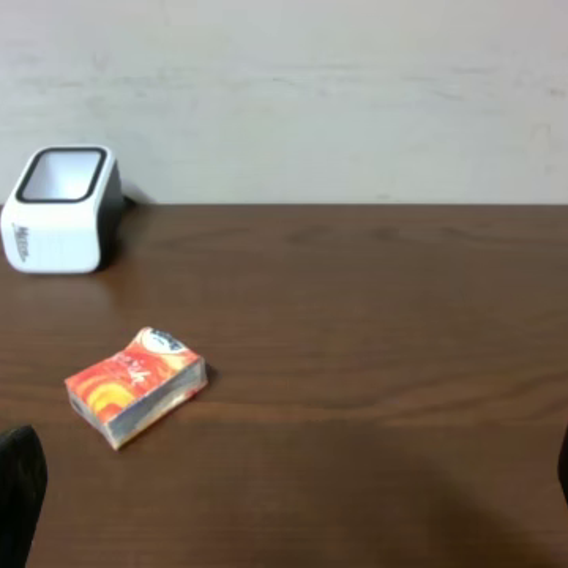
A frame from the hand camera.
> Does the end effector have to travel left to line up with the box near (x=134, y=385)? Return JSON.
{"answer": true}
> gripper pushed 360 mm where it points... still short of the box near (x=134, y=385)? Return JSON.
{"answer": false}
